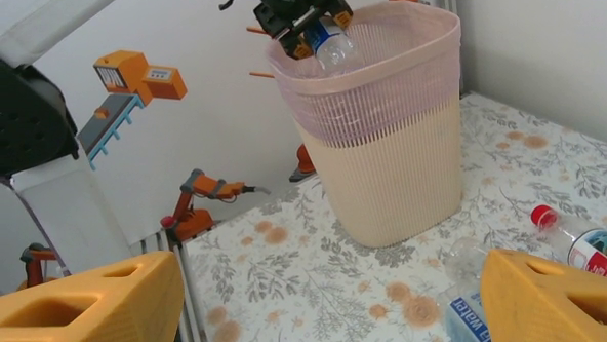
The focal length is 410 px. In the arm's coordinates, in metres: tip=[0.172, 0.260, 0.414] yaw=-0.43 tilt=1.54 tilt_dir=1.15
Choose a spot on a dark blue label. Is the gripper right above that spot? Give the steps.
Dark blue label: pixel (466, 313)
Spot straight below the gripper: below the picture
Error right in the picture ≈ 0.070 m
Error up in the picture ≈ 0.218 m
Picture right, in the arm's axes = (cos(yaw), sin(yaw)) = (cos(-0.43), sin(-0.43)) = (0.909, -0.417)
Picture up, in the arm's axes = (-sin(yaw), cos(yaw)) = (0.417, 0.909)
Move = error right * picture right + error up * picture up = 0.070 * (0.909, -0.417) + 0.218 * (0.417, 0.909) = (0.155, 0.169) m
Goal = tip + move = (0.172, 0.260) + (0.155, 0.169) = (0.327, 0.429) m
Distance to move = sqrt(0.155^2 + 0.169^2) = 0.229 m
Lined up (within 0.02 m)? 0.229 >= 0.02, so no
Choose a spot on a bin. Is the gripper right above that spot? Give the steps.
Bin: pixel (379, 124)
Spot straight below the gripper: below the picture
Error right in the picture ≈ 0.021 m
Error up in the picture ≈ 0.356 m
Picture right, in the arm's axes = (cos(yaw), sin(yaw)) = (cos(-0.43), sin(-0.43)) = (0.909, -0.417)
Picture up, in the arm's axes = (-sin(yaw), cos(yaw)) = (0.417, 0.909)
Move = error right * picture right + error up * picture up = 0.021 * (0.909, -0.417) + 0.356 * (0.417, 0.909) = (0.168, 0.315) m
Goal = tip + move = (0.172, 0.260) + (0.168, 0.315) = (0.340, 0.575) m
Distance to move = sqrt(0.168^2 + 0.315^2) = 0.357 m
Lined up (within 0.02 m)? 0.357 >= 0.02, so no
